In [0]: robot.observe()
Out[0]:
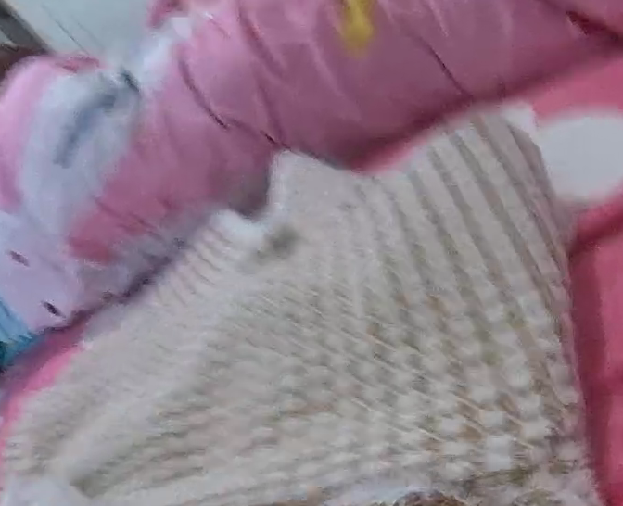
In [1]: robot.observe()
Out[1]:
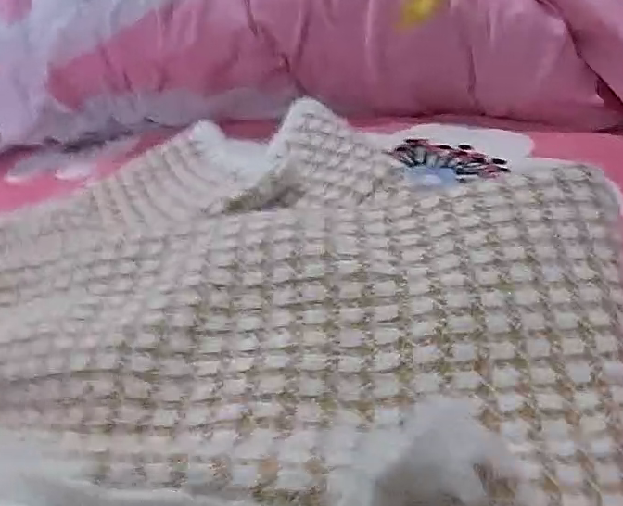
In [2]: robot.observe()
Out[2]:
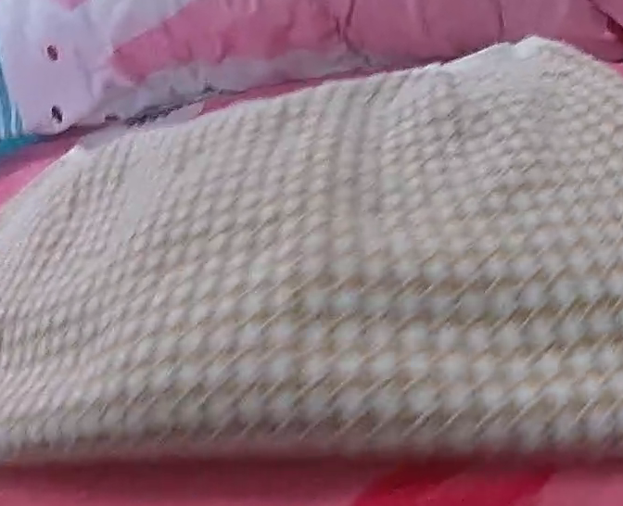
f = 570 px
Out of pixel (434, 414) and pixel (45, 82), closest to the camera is pixel (434, 414).
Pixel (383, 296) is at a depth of 20.5 centimetres.
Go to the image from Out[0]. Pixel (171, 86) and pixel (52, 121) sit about 12.9 centimetres from each other.
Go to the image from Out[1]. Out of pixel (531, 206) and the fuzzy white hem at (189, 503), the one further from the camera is pixel (531, 206).
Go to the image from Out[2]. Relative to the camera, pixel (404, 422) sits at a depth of 17.5 centimetres.
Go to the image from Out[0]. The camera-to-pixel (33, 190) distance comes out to 54.9 centimetres.
